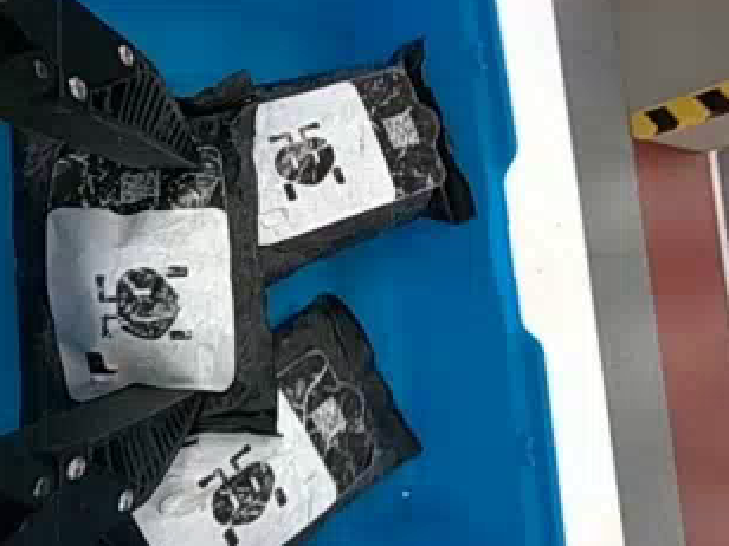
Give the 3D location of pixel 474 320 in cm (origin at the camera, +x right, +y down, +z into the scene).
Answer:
(5.2, 2.3, 24.4)

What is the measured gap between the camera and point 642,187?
2.230 metres

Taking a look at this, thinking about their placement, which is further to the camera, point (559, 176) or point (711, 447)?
point (711, 447)

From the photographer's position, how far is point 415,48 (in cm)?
25.4

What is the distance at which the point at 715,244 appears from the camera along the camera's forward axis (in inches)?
103.34

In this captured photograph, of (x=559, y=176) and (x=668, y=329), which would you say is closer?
(x=559, y=176)

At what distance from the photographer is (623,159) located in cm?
205.5

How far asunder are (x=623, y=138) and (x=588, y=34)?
435mm

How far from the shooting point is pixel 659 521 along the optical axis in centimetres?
194.9

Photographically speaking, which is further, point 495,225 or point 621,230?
point 621,230

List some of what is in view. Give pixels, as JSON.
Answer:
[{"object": "black packet", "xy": [145, 301]}]

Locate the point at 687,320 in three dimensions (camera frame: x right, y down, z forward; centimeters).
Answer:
(149.2, 21.9, 233.3)

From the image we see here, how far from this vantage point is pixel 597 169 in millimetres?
1921

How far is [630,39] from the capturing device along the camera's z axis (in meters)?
2.086

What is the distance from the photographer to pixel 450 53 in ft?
0.803

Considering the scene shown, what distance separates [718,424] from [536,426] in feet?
9.205

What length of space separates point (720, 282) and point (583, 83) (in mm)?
1445

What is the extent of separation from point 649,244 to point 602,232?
1.585 feet
